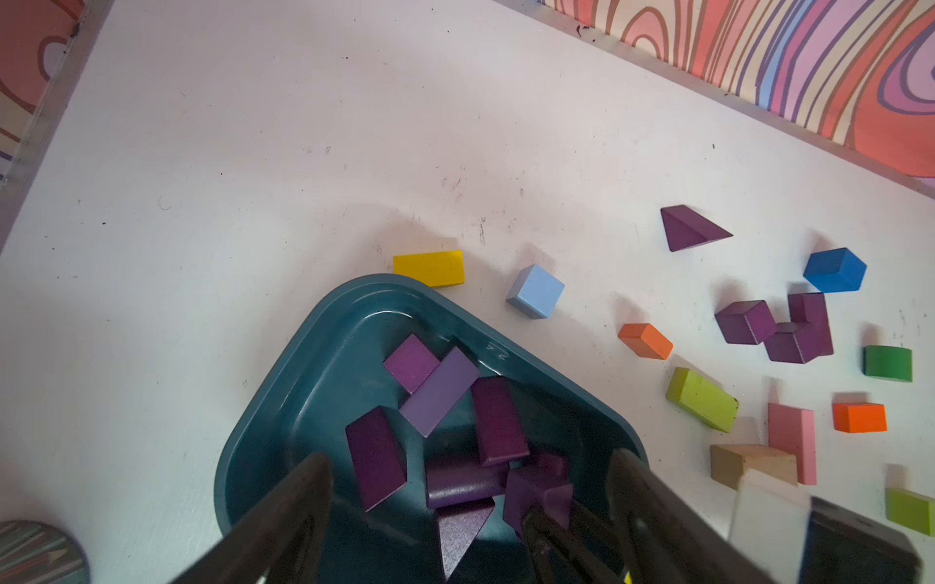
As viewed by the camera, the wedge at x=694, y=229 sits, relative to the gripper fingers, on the right.
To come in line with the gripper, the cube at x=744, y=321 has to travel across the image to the left.
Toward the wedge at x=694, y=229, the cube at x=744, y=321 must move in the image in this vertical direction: up.
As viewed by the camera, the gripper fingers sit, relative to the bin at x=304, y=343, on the right.
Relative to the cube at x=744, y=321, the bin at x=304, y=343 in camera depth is closer.
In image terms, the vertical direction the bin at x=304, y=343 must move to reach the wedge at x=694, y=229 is up.
